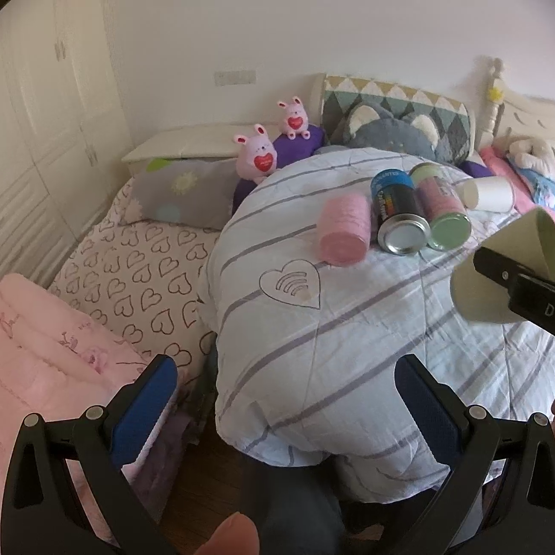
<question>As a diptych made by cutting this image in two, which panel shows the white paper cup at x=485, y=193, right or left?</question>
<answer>right</answer>
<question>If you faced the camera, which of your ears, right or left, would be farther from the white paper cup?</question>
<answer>right</answer>
